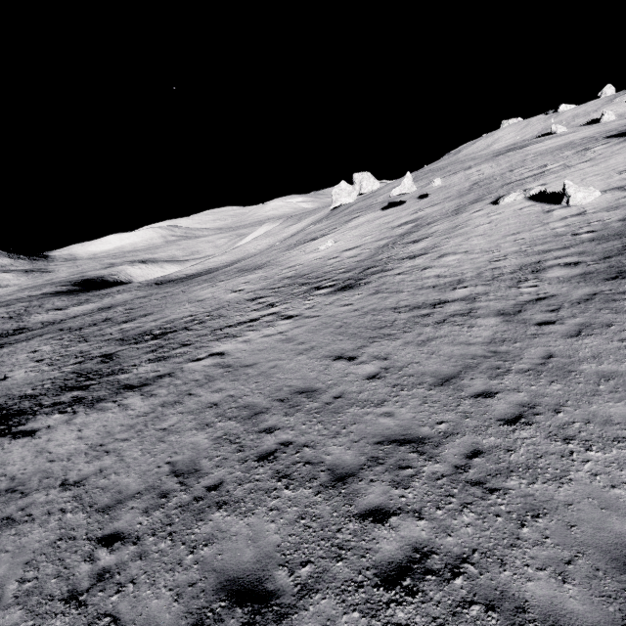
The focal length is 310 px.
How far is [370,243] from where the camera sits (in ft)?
96.3

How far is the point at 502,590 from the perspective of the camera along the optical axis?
13.7ft

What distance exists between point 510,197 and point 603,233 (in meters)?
10.2

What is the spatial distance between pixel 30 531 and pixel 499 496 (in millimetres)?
10607

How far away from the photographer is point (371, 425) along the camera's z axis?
7.95 meters

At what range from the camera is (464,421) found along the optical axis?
7.21m

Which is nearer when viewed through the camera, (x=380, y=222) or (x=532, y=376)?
(x=532, y=376)

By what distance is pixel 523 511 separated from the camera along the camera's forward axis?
198 inches

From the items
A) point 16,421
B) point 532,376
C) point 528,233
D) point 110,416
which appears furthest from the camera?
point 528,233

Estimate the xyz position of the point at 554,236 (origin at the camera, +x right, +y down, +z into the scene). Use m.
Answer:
(12.43, -3.96, 16.14)

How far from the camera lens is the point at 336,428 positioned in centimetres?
822

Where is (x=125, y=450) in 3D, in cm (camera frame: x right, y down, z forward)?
(-601, 441, 1005)

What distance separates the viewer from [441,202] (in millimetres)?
32000

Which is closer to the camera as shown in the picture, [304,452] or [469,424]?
[469,424]

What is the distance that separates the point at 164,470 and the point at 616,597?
9.12 metres

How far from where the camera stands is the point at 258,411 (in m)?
10.1

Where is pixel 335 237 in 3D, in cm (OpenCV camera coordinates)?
(270, -931, 3844)

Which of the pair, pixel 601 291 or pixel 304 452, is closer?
pixel 304 452

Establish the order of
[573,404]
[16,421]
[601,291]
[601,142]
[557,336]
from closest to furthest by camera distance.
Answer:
[573,404] → [557,336] → [601,291] → [16,421] → [601,142]

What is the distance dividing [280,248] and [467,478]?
145 feet

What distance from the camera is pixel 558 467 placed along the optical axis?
5.54 metres

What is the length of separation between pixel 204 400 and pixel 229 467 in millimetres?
4340

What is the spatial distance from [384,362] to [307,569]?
6643 mm
